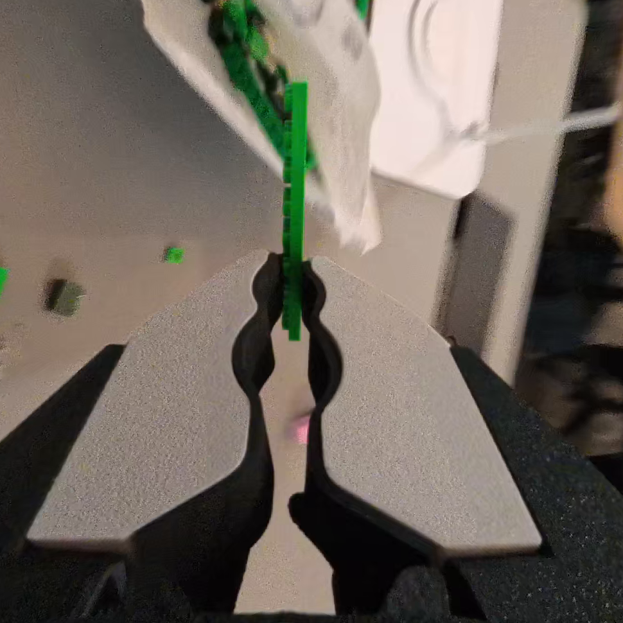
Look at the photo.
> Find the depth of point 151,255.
About 27.7 centimetres from the camera.
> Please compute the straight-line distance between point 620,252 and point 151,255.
It's about 201.1 centimetres.
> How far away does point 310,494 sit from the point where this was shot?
It's about 7.5 centimetres away.
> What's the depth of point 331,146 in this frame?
The depth is 18.3 centimetres.
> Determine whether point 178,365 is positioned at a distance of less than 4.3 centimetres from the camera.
no
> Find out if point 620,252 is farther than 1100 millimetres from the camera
yes
